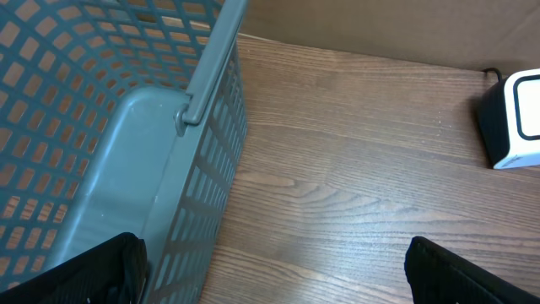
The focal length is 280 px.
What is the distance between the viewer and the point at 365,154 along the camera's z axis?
1.442 ft

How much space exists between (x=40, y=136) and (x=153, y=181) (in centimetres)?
15.4

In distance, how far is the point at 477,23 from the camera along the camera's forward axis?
15.27 inches

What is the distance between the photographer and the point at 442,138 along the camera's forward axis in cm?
43.7

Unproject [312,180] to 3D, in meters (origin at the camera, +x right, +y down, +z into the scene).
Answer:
(0.066, 0.044, 0.435)

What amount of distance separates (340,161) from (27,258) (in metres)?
0.47

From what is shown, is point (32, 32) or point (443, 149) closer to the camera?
point (32, 32)

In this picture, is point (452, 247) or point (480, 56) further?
point (480, 56)

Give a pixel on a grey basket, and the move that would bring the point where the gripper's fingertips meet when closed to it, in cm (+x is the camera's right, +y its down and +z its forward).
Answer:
(102,127), offset (-27.6, -7.6, 35.1)

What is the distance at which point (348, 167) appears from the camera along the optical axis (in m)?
0.44

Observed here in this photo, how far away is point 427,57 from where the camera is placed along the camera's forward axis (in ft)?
1.55

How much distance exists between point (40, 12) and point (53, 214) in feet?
0.86

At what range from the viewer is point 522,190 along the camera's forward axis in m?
0.40

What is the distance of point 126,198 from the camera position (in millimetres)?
429

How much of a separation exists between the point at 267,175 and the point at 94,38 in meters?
0.31

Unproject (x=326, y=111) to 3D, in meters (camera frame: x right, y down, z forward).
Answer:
(0.095, -0.071, 0.470)

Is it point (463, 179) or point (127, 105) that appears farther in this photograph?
point (127, 105)

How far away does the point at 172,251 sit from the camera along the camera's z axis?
0.690 ft

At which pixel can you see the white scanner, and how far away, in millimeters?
(515, 119), 360 millimeters
